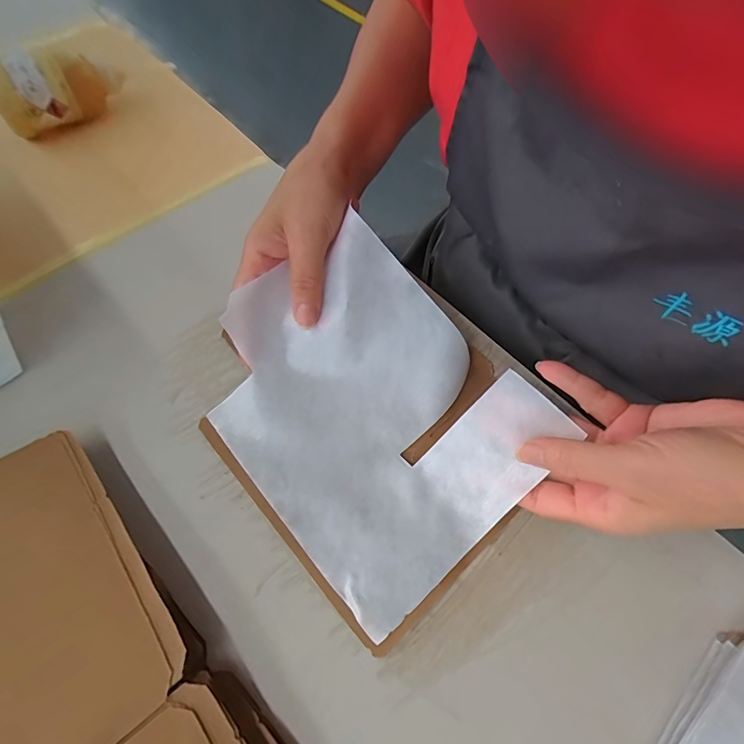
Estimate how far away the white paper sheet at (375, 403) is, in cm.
26.8
